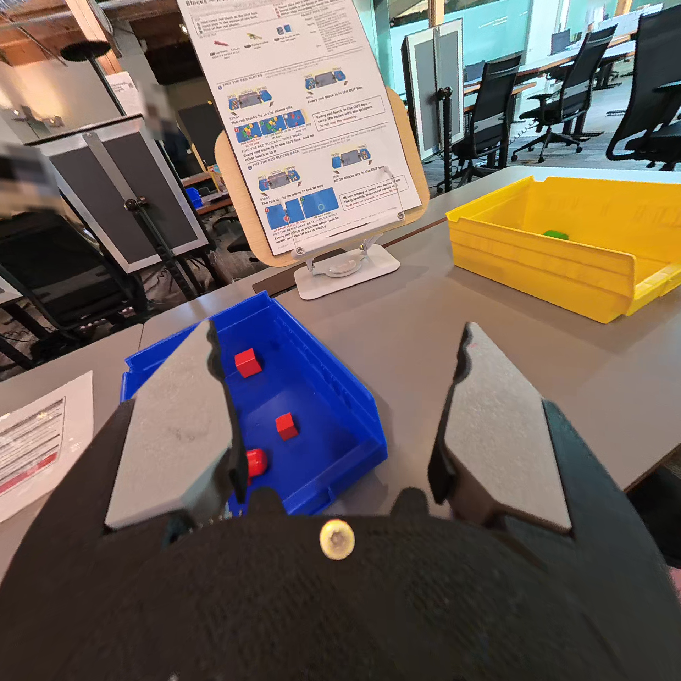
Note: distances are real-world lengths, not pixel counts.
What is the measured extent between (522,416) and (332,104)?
0.593 m

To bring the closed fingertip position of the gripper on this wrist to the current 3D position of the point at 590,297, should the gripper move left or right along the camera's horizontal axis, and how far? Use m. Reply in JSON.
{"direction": "right", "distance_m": 0.318}

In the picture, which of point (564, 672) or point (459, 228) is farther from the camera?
point (459, 228)

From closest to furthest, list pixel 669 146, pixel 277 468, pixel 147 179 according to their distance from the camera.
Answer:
1. pixel 277 468
2. pixel 147 179
3. pixel 669 146

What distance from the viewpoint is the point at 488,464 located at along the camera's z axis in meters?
0.066

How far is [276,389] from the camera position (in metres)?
0.417

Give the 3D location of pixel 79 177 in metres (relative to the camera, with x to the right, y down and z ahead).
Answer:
(-0.605, -0.378, 0.662)

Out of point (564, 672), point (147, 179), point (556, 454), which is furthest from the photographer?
point (147, 179)

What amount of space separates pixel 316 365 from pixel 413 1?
7.641 m

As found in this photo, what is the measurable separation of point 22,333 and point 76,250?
2013mm

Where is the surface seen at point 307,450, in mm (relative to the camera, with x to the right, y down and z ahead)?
(-38, 128, 330)

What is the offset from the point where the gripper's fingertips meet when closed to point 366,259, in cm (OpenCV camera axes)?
(6.2, -17.5, 51.7)

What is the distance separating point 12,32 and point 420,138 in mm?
7385

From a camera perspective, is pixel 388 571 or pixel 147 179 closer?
pixel 388 571

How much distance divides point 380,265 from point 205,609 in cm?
63.2

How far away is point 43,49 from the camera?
456.2cm

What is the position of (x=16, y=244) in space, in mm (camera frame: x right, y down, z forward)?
(-1676, -497, 1476)

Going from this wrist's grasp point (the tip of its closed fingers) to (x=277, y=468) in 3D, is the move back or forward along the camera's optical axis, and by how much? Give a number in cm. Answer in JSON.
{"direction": "forward", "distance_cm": 16.9}

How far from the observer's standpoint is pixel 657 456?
0.815 ft

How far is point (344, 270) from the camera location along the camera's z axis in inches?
25.08

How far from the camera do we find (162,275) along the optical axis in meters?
3.195

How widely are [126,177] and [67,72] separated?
261.91 inches

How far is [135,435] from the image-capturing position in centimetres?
7.3

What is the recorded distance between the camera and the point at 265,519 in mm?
52

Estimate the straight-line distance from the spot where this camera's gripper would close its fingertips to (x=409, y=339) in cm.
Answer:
30.3

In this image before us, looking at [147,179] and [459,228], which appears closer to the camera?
[459,228]

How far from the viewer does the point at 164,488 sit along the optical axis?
0.201 feet
